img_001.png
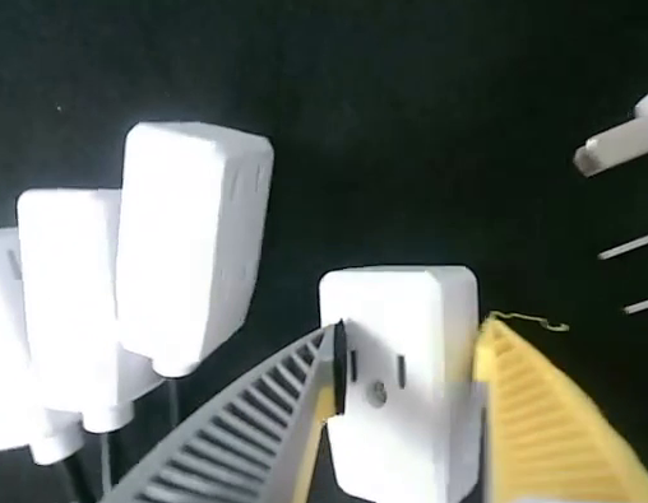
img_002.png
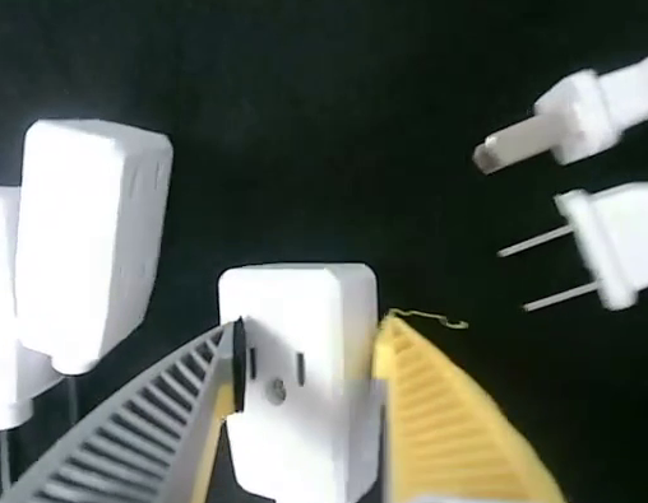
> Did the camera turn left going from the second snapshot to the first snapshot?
yes
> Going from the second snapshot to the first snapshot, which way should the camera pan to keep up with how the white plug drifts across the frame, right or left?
right
